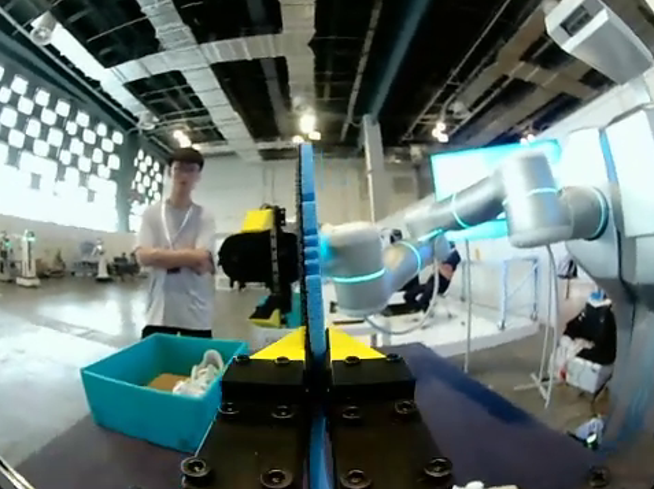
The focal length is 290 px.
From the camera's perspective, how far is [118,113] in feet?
17.955

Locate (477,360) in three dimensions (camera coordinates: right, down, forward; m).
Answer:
(1.496, 1.191, 2.452)

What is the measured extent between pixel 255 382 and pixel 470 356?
313.0 cm

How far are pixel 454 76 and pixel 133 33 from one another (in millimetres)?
5988

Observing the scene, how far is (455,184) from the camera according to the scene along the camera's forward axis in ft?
6.218

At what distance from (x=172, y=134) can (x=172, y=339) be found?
7.642 m

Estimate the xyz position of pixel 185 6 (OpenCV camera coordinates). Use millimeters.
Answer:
(-2075, -3447, 2783)

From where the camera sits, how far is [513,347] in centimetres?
255.3

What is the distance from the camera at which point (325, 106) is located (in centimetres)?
623.5

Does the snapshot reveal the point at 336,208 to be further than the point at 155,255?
Yes

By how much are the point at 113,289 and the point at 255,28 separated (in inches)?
247.59

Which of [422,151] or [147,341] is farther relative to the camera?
[422,151]

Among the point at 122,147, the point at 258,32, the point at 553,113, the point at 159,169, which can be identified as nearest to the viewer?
the point at 258,32

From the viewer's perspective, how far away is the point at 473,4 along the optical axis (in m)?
2.702

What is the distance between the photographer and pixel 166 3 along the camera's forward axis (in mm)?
2374

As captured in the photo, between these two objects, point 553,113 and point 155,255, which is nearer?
point 155,255

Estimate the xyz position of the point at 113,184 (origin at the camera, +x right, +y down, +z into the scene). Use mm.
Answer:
(-5787, -1495, 6170)

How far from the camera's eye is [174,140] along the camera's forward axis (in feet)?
22.493

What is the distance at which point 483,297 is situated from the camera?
3.491 meters

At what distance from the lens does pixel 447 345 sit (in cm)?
269.5

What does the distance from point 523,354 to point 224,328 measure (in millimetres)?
3662

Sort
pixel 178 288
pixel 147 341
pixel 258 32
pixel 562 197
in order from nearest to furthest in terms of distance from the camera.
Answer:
pixel 562 197
pixel 147 341
pixel 178 288
pixel 258 32

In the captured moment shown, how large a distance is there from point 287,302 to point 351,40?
5204 mm
